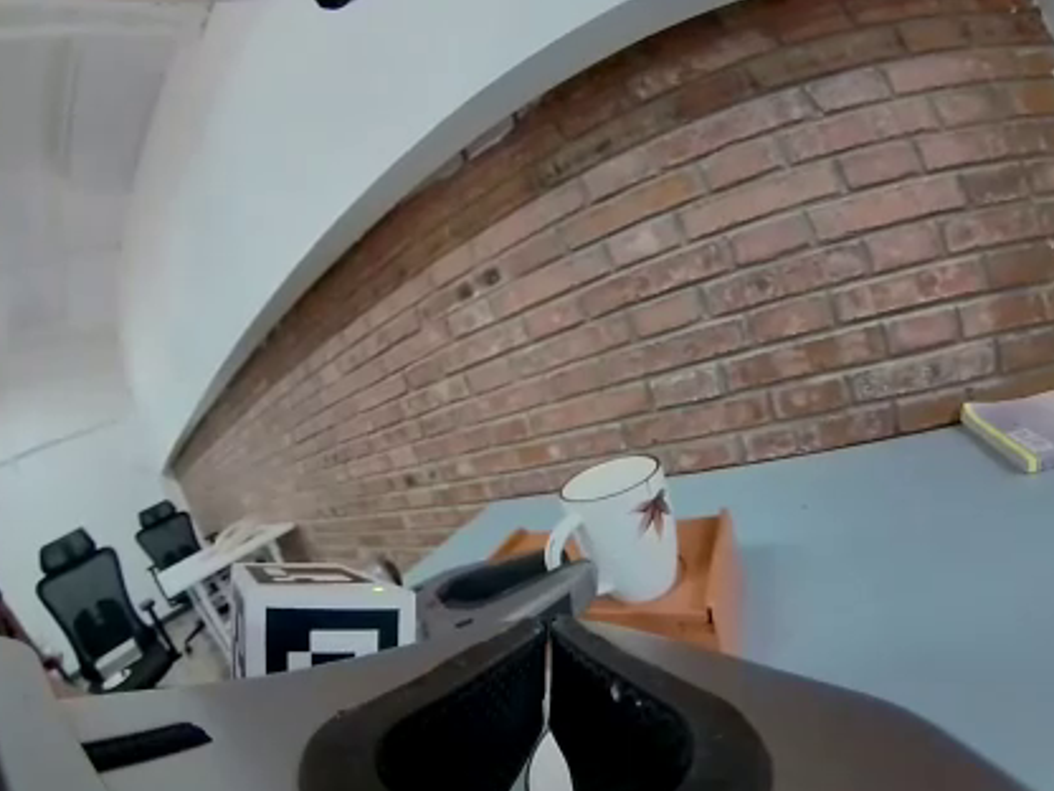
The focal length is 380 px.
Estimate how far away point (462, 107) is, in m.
0.456
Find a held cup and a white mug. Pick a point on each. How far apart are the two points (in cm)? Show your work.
Held cup: pixel (553, 787), depth: about 20.2 cm
White mug: pixel (624, 528), depth: about 24.1 cm
Difference in the image plane: about 18.1 cm
Depth difference = 24.1 - 20.2 = 3.9 cm
Distance = sqrt(difference in the image plane^2 + depth difference^2) = sqrt(18.1^2 + 3.9^2) = 18.5 cm
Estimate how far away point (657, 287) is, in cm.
54.8
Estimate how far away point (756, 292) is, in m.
0.484
